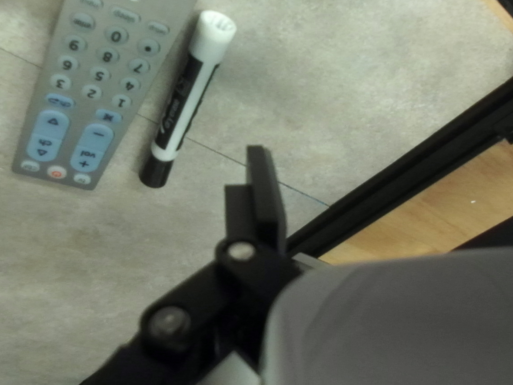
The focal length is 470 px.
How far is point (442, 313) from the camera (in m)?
0.072
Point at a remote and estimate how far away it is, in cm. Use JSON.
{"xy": [128, 0], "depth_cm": 18.9}
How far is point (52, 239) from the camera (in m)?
0.351
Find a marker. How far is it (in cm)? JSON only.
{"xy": [215, 28], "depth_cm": 21.6}
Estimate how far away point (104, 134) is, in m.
0.248
